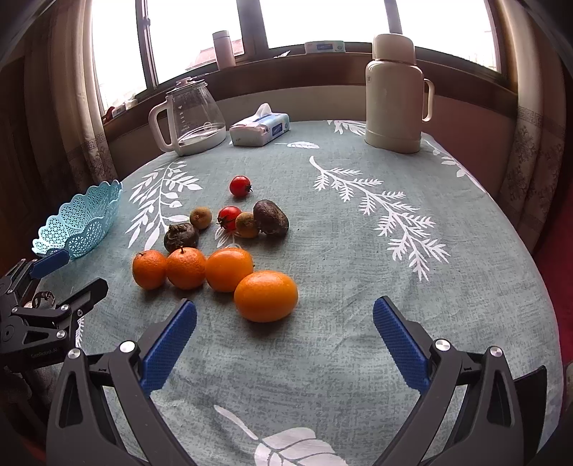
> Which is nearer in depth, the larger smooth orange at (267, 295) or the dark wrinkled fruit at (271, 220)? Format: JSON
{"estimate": "larger smooth orange"}
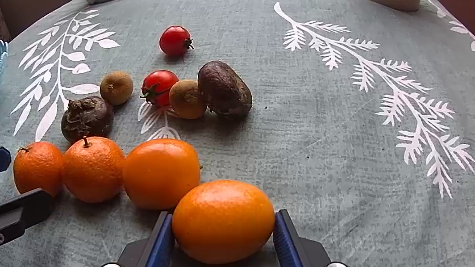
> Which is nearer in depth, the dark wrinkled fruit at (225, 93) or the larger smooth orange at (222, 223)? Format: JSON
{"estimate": "larger smooth orange"}
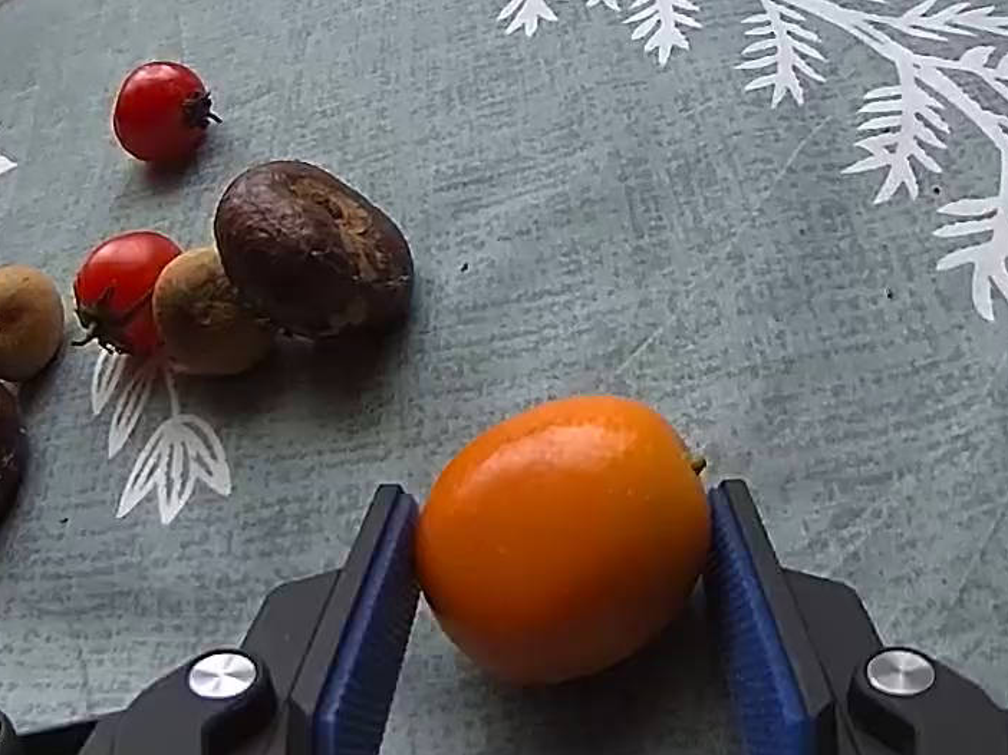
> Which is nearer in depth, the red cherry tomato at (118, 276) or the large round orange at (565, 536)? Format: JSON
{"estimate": "large round orange"}
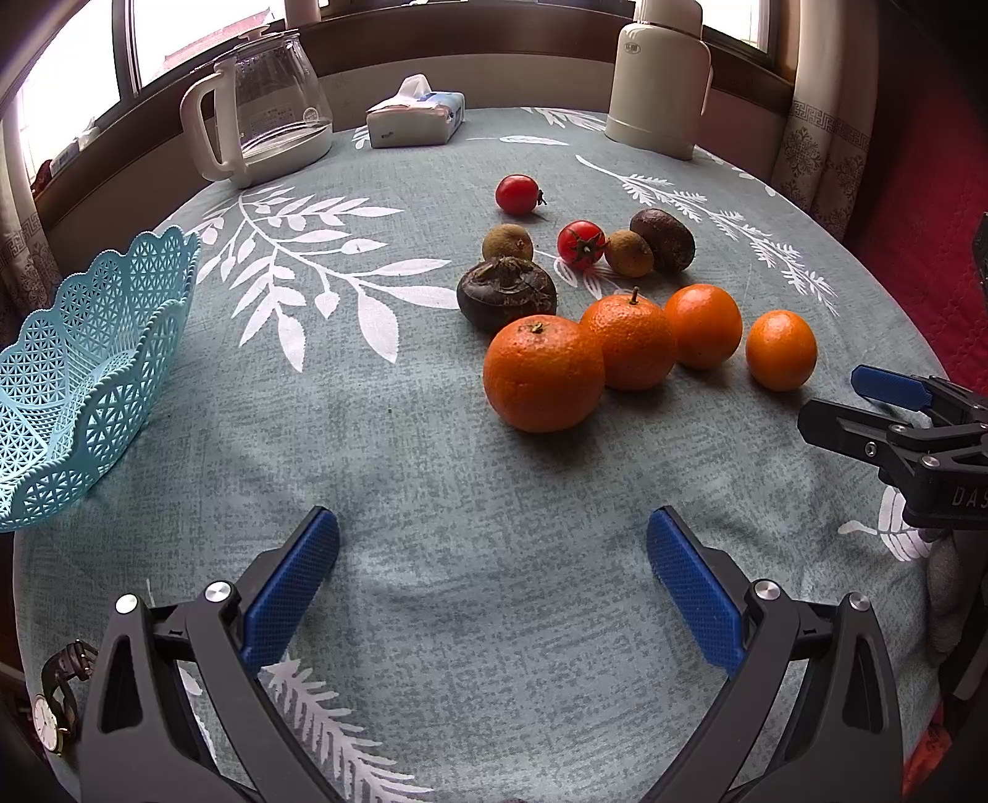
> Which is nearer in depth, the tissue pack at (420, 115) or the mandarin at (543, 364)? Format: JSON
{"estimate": "mandarin"}
